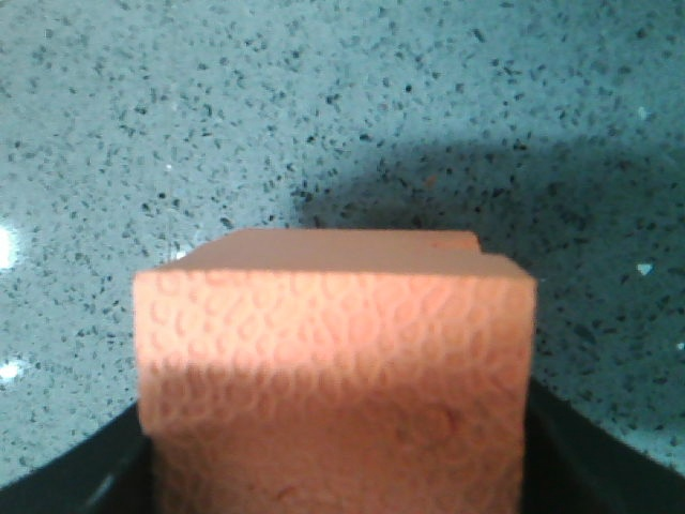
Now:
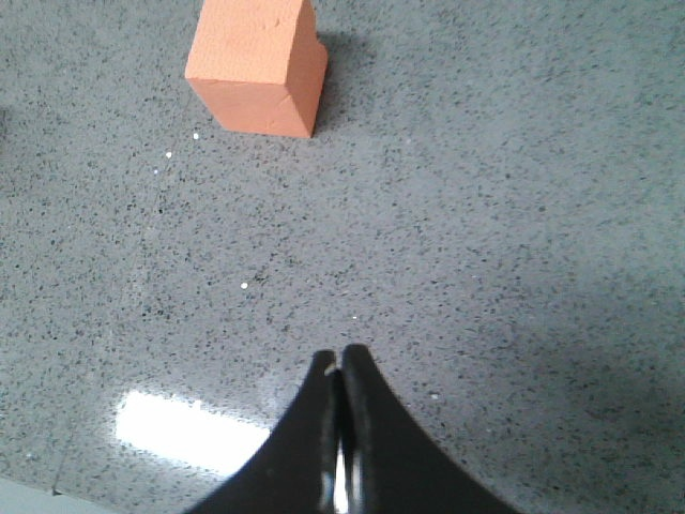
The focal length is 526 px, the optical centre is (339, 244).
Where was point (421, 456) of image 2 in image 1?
on the gripper
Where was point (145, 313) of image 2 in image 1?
out of view
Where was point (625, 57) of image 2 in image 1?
out of view
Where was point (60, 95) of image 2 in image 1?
out of view
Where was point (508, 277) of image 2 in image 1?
out of view
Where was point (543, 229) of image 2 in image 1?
out of view
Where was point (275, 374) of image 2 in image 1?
out of view
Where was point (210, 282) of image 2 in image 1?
out of view
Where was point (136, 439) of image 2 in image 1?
out of view
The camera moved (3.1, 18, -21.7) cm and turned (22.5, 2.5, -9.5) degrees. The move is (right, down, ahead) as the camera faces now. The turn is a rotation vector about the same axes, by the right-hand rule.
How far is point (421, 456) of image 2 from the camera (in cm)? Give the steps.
Match in image 1: it moves with the camera, so can't triangulate
Depth ≈ 7.2 cm
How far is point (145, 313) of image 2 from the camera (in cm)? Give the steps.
Match in image 1: out of view, so can't triangulate
Depth ≈ 32.6 cm
